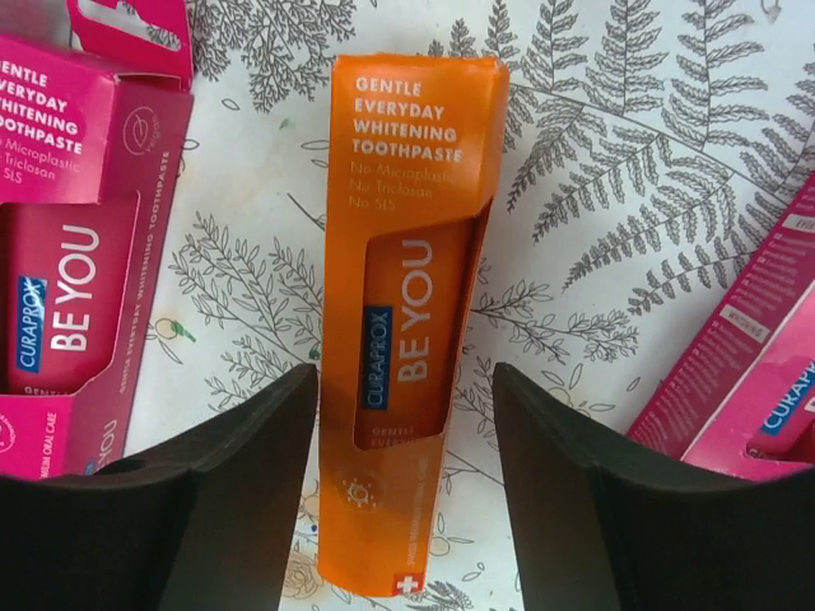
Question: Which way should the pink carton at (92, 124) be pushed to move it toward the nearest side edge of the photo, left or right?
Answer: left

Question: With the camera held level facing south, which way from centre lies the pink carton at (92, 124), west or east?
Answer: east

